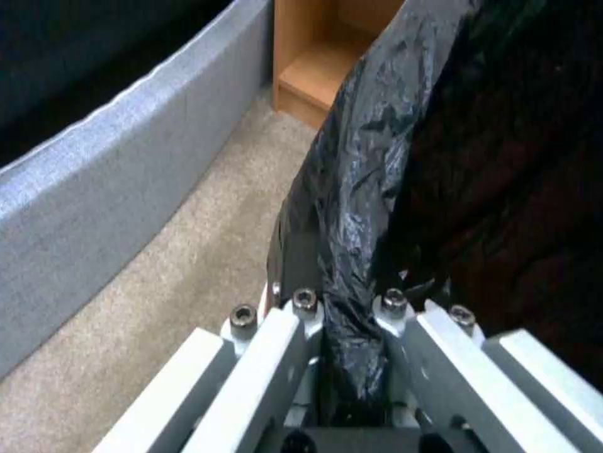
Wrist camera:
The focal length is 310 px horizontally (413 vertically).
Kindly provide the distance between the spot at pixel column 222, row 285 and the spot at pixel column 111, row 137. [millimeters] Return JSON. Answer: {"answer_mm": 222}
The spot at pixel column 389, row 120 is how far from the camera in millimeters? Return JSON. Answer: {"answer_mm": 101}
Is the spot at pixel column 111, row 137 more in the foreground than the spot at pixel column 196, row 128? Return JSON. Answer: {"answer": true}
